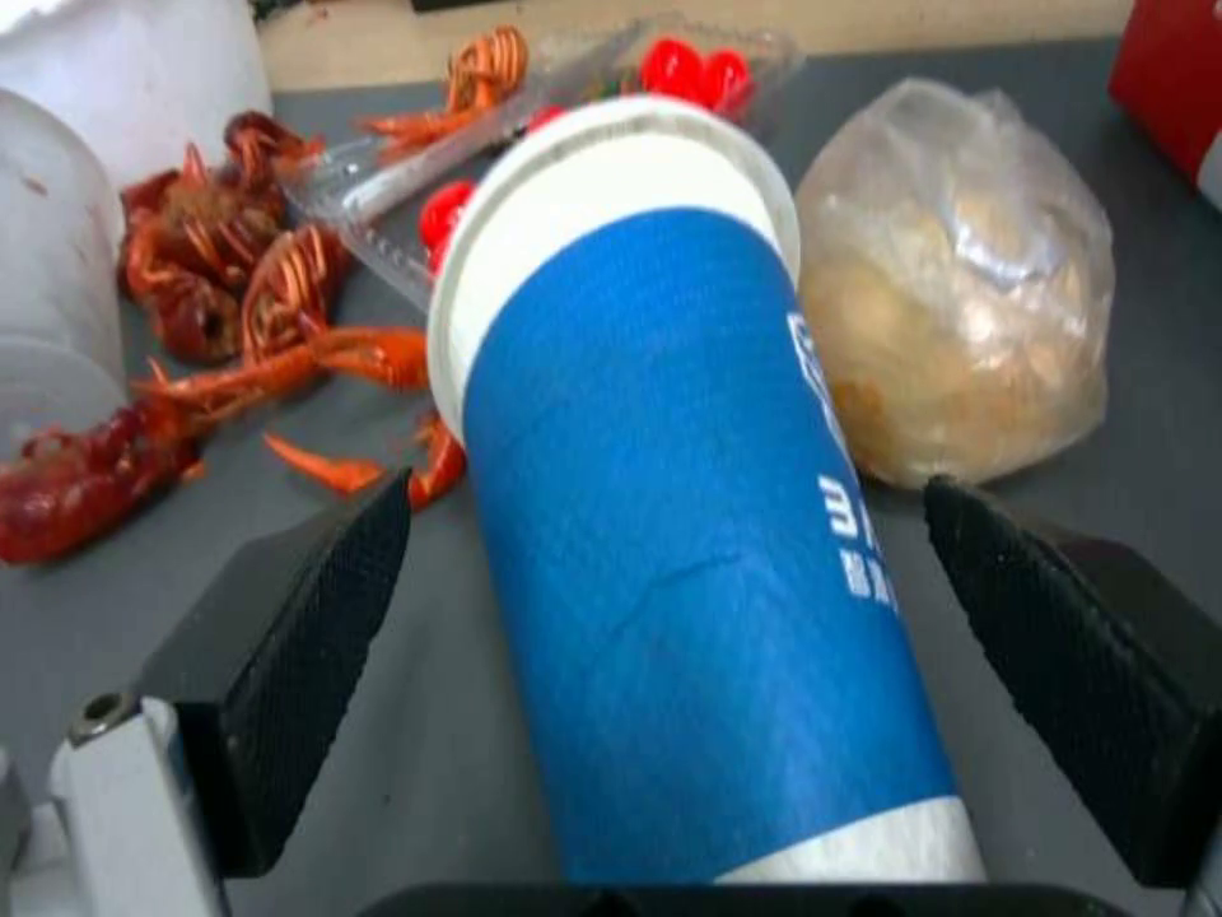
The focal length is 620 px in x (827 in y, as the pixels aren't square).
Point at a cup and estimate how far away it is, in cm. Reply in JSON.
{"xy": [727, 711], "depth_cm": 8.0}
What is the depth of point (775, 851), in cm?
7.3
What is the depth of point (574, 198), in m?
0.115
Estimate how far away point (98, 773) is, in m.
0.060
